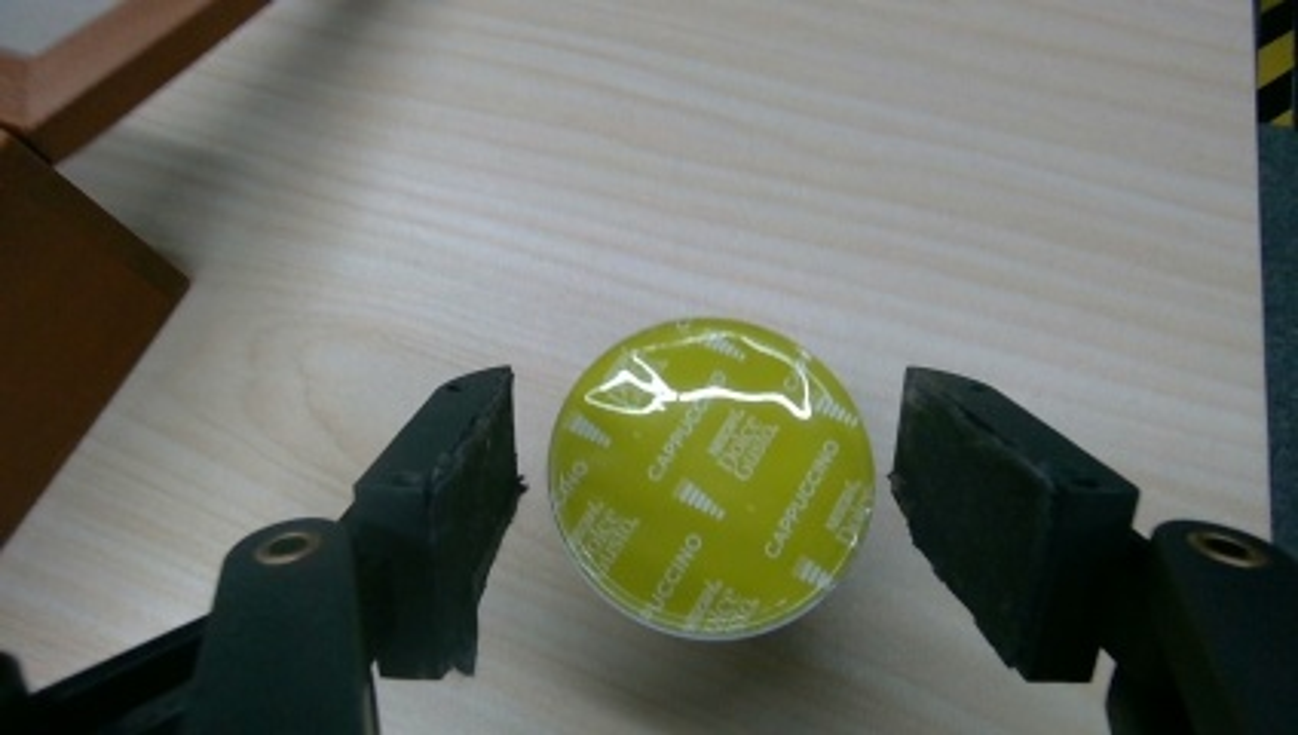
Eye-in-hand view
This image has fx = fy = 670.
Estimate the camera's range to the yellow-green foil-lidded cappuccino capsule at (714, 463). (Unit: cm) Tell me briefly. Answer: Along the camera's viewing axis, the yellow-green foil-lidded cappuccino capsule at (714, 463) is 9.0 cm out.
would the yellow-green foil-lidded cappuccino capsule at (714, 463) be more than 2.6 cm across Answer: yes
